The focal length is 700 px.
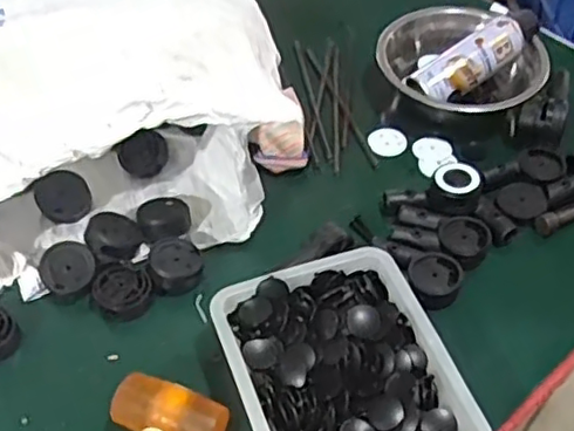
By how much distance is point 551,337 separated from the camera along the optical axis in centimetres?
66.7

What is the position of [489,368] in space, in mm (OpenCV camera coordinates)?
(200, 151, 665)

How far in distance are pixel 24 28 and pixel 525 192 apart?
529 millimetres

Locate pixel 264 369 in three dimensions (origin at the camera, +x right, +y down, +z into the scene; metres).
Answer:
(-0.019, 0.136, 0.602)

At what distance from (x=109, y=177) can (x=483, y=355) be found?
453 mm

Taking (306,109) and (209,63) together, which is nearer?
(209,63)

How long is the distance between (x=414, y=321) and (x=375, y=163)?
26.3 centimetres

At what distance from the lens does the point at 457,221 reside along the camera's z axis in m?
0.739

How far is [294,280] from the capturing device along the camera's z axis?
646 mm

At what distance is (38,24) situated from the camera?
69.3 cm

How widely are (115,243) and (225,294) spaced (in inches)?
5.82

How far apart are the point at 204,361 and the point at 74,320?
0.141 m

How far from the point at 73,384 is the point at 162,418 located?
117 mm

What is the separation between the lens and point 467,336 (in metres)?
0.679

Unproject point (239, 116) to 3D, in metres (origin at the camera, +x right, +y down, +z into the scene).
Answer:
(-0.039, -0.081, 0.616)

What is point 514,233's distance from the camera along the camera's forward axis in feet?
2.417

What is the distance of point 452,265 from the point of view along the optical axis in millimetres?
701

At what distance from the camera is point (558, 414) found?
4.832 ft

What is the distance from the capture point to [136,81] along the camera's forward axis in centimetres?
64.0

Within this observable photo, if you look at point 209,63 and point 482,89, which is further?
point 482,89
